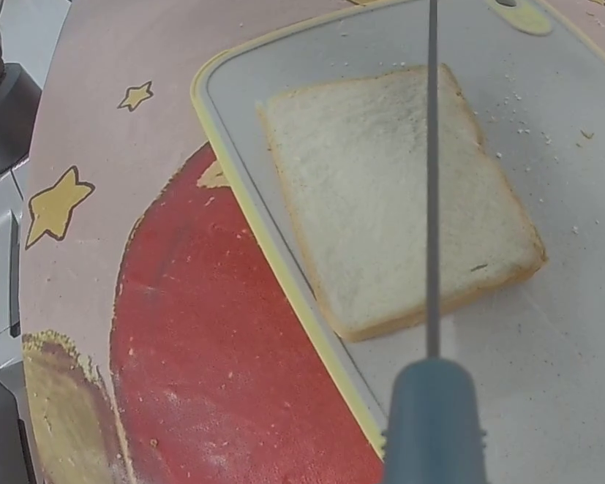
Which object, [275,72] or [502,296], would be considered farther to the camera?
[275,72]

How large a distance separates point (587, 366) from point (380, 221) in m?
0.083

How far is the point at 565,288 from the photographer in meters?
0.107

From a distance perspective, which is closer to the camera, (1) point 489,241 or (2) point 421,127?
(1) point 489,241

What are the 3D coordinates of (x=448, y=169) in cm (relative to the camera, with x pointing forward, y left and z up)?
(12.6, -4.7, 2.6)

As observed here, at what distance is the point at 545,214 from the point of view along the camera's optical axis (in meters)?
0.123

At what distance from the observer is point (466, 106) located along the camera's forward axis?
140 millimetres

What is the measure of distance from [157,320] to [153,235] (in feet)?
0.117

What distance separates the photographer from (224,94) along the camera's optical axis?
0.613 ft

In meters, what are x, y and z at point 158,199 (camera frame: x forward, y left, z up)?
(0.167, 0.060, 0.019)

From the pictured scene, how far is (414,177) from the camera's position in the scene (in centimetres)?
12.6

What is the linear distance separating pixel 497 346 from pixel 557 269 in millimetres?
38

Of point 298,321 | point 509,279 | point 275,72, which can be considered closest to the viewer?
point 509,279

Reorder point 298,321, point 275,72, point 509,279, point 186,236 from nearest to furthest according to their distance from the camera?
point 509,279
point 298,321
point 186,236
point 275,72

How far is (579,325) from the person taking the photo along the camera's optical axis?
10.0cm

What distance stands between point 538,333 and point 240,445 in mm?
103

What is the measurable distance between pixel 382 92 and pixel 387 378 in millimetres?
108

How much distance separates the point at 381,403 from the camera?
10.4cm

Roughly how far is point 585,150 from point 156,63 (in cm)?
22.0

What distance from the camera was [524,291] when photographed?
0.110 metres

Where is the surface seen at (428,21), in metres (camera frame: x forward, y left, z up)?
(0.190, -0.056, 0.119)

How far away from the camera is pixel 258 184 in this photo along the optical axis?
154 mm

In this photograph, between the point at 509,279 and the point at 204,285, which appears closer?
the point at 509,279
